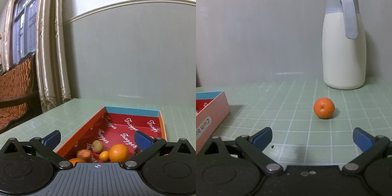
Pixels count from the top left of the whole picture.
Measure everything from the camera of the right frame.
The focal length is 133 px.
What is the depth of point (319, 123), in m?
0.231
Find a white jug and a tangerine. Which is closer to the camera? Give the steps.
White jug: pixel (344, 46), depth: about 29.3 cm
Tangerine: pixel (324, 108), depth: about 22.8 cm
Depths: 22.8 < 29.3
Closer: tangerine
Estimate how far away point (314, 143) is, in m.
0.189
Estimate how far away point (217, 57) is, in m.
0.477
